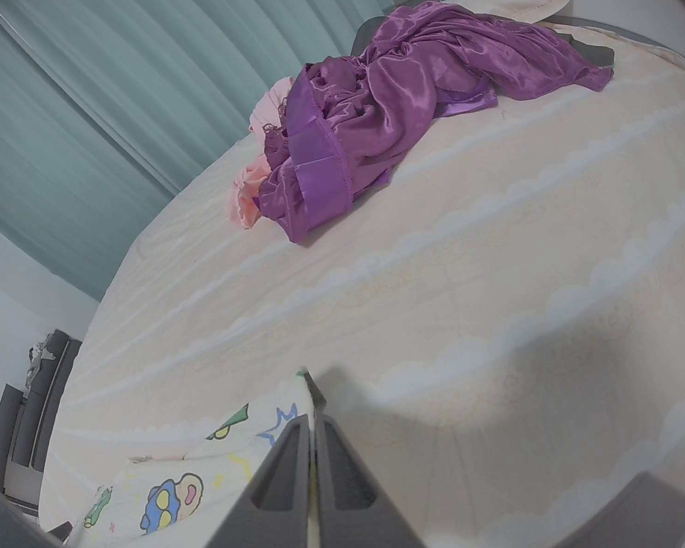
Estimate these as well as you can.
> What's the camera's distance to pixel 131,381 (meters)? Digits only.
0.221
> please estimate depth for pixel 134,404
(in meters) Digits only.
0.188
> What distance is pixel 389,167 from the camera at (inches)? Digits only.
7.9
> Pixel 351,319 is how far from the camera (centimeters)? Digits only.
14.0
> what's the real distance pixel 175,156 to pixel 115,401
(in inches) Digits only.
56.5
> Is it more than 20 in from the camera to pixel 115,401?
No
